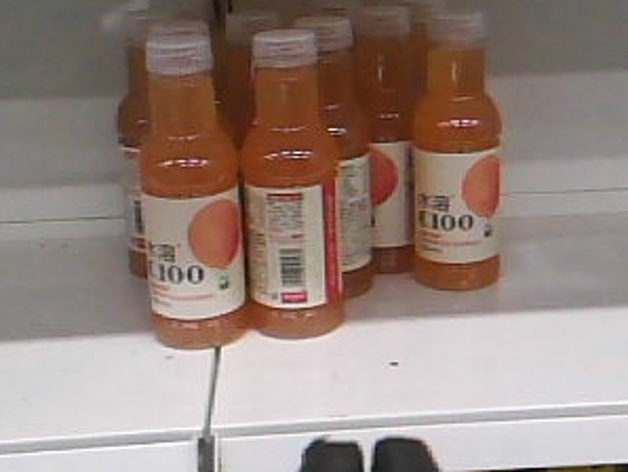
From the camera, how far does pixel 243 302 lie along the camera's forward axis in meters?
0.689

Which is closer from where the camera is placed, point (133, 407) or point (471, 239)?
point (133, 407)

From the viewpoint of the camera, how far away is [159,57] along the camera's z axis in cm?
63.3

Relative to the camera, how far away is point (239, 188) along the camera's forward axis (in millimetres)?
674

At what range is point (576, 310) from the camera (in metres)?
0.714

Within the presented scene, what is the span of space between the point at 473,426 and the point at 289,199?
0.182 m

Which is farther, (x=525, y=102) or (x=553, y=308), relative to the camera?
(x=525, y=102)

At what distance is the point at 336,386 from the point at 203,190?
0.145 metres

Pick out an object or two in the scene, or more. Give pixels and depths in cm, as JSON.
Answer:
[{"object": "white shelf", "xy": [534, 405], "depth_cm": 59.3}]

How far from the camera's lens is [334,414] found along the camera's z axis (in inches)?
23.40

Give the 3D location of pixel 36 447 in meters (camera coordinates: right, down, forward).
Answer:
(-0.152, 0.117, 0.580)

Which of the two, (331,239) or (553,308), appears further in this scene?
(553,308)

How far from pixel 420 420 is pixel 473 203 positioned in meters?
0.199

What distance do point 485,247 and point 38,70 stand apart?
386mm

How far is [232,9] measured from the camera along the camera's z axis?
0.858m

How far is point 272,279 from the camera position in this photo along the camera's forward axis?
67.6 cm

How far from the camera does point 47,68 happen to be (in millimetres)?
854

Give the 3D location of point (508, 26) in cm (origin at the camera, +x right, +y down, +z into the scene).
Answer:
(16.0, -17.3, 85.7)
